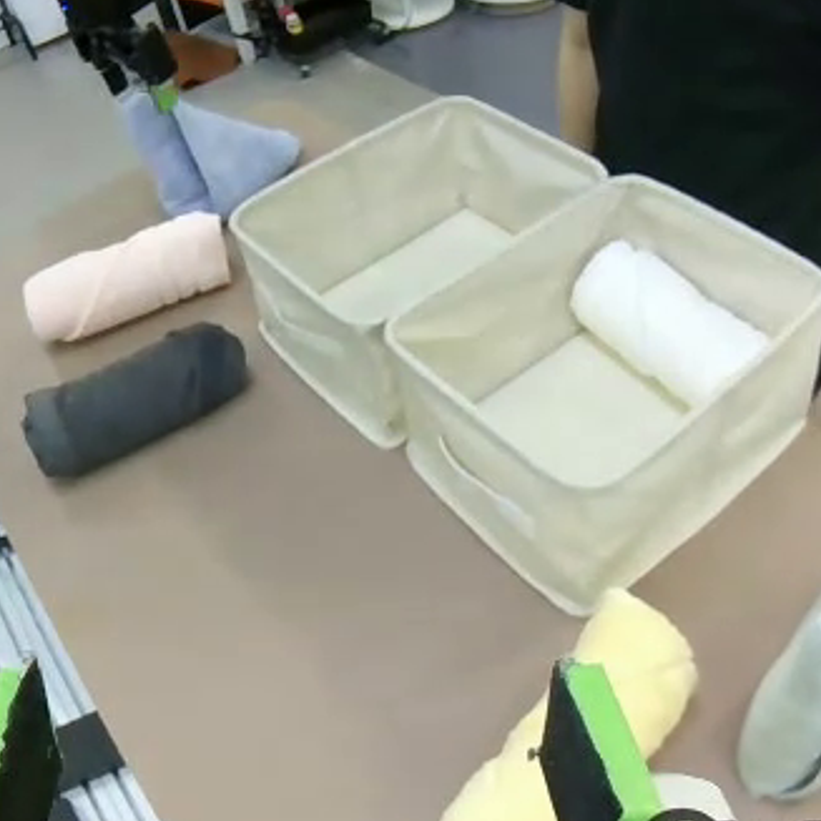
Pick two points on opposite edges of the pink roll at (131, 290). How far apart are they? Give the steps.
Actual span ≈ 7.8 cm
Edge pixels: (115, 245), (141, 316)
Apparent span = √((141 - 115)² + (316 - 245)²) = 76 px
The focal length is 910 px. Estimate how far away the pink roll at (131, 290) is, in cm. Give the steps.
Distance from the camera = focal length × actual span / apparent span = 910 × 7.8 / 76 = 93.4 cm
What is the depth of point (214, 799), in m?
0.60
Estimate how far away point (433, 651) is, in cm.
63.2
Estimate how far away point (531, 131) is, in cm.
77.8
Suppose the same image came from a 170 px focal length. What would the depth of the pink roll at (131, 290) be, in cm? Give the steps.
Distance from the camera = focal length × actual span / apparent span = 170 × 7.8 / 76 = 17.4 cm
